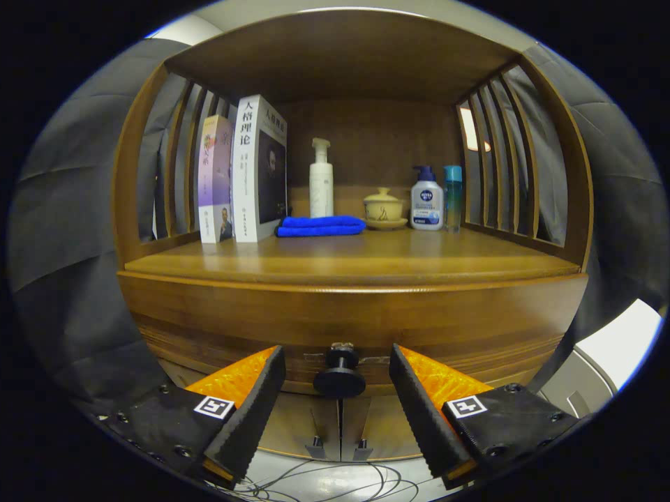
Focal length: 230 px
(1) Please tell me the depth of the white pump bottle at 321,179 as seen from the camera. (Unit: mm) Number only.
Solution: 389
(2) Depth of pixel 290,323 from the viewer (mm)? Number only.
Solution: 162
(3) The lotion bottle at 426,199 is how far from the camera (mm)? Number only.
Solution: 389
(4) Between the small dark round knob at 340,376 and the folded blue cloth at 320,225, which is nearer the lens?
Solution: small dark round knob
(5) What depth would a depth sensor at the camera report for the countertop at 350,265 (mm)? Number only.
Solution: 192
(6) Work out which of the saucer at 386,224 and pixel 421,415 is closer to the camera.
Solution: pixel 421,415
